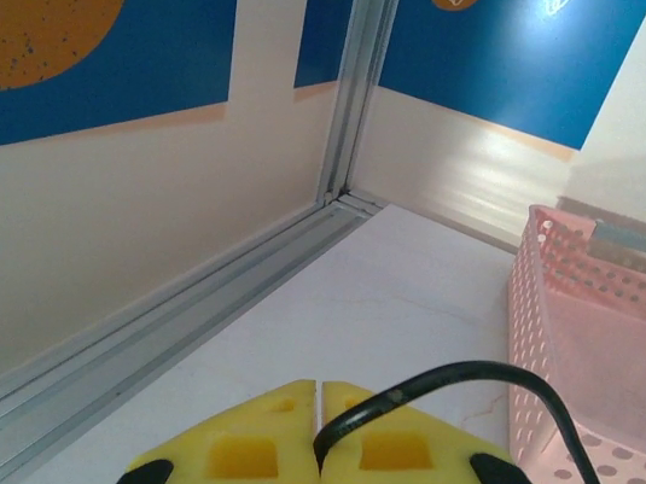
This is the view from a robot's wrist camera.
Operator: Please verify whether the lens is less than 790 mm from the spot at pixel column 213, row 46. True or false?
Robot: True
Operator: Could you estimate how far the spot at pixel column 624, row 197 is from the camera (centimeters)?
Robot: 51.1 cm
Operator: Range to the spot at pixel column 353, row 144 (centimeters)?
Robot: 63.4 cm
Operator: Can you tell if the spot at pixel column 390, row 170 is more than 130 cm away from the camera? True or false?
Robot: False
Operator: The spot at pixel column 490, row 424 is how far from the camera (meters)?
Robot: 0.327 m
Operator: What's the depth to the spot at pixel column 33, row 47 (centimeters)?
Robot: 25.4 cm
